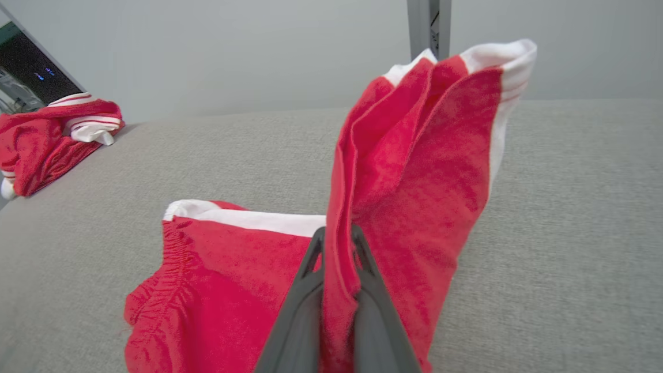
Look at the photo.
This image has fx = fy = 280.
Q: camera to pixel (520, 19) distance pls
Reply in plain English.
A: From the viewpoint of this photo, pixel (520, 19) is 40.7 cm away.
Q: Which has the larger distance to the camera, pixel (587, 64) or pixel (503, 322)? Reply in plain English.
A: Ranking pixel (587, 64) and pixel (503, 322) by depth, the farther comes out as pixel (587, 64).
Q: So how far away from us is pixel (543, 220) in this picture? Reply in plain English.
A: The estimated depth of pixel (543, 220) from the camera is 18.5 cm.
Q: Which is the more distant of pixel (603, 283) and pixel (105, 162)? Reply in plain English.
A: Between pixel (603, 283) and pixel (105, 162), the one lying at greater depth is pixel (105, 162).
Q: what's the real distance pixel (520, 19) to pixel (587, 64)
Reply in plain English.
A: Pixel (520, 19) and pixel (587, 64) sit about 13.4 cm from each other.
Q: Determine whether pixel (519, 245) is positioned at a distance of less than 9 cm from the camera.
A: nope
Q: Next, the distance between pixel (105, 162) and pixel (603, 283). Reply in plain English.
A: Pixel (105, 162) and pixel (603, 283) sit about 53.4 cm from each other.
